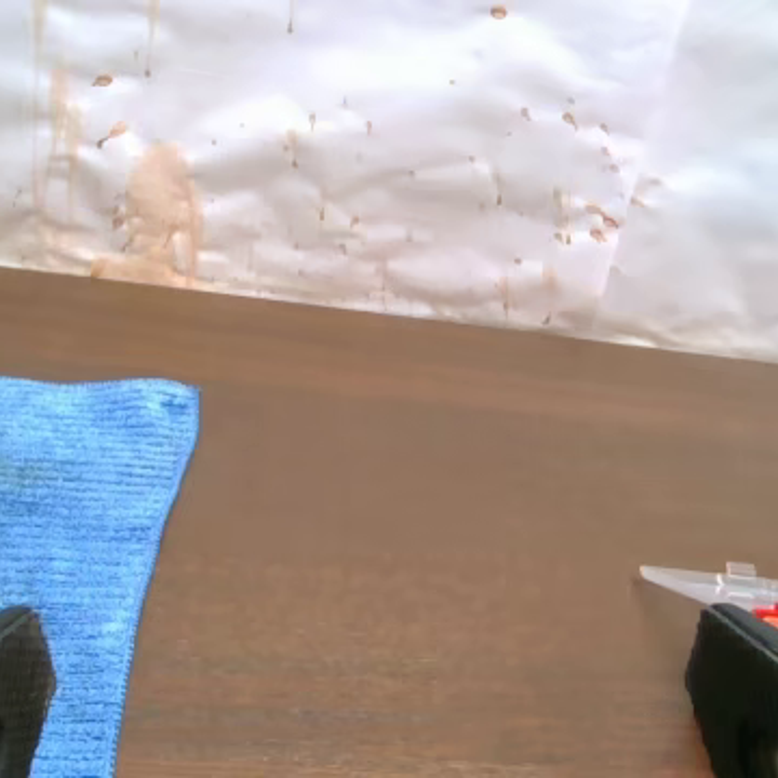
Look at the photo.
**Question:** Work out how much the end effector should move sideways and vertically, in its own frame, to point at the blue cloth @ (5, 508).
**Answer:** left 0.18m and down 0.13m

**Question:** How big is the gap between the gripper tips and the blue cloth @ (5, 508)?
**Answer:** 0.30m

